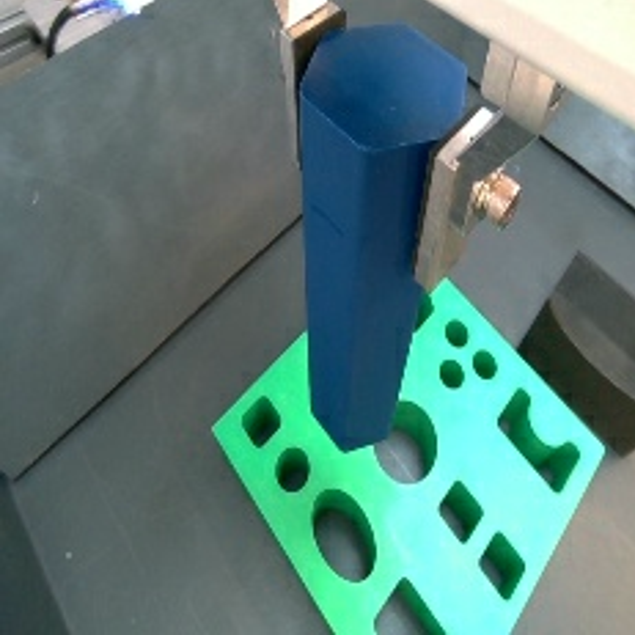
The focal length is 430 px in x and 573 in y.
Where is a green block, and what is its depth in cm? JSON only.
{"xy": [465, 545], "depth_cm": 31.8}
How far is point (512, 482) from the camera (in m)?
0.34
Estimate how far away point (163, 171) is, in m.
0.41
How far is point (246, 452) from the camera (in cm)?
33.9
